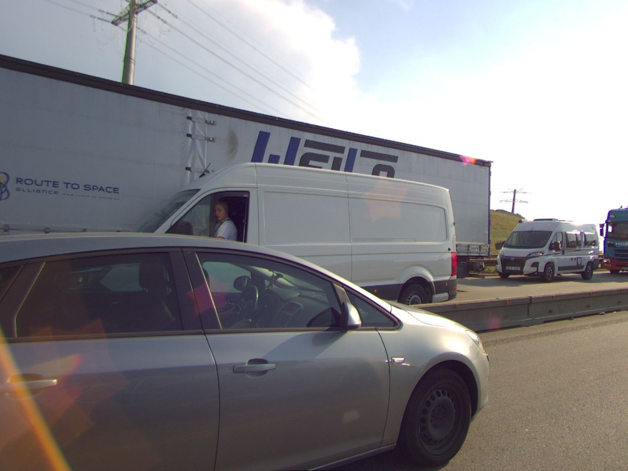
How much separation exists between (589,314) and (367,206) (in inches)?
220

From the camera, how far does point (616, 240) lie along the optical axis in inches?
824

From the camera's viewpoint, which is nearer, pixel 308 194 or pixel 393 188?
pixel 308 194

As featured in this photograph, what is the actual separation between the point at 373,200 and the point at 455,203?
216cm

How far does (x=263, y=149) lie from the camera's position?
821cm

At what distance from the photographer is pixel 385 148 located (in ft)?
33.0

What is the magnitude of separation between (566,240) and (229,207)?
16368 mm

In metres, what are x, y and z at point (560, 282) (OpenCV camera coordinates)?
(9.13, 1.66, 14.21)

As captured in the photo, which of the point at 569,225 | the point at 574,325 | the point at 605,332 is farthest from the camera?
the point at 569,225

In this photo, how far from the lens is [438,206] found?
7.40m

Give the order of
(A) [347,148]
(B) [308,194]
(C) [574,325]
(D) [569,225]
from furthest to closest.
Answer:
1. (D) [569,225]
2. (A) [347,148]
3. (C) [574,325]
4. (B) [308,194]

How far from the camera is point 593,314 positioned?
794cm

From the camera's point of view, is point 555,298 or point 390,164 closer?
point 555,298

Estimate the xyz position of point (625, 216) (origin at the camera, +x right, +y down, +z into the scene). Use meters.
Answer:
(16.75, -0.98, 20.65)

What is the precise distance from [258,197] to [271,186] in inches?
16.2

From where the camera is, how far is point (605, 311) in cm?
830

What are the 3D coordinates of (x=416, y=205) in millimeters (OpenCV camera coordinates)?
(1884, -528, 7077)

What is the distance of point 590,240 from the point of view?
17.8m

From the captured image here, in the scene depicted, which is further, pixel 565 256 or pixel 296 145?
pixel 565 256

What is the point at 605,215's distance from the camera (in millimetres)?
21550

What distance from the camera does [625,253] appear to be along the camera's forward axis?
20.6m

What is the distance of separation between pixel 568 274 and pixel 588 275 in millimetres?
1080

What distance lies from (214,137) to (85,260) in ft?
21.0
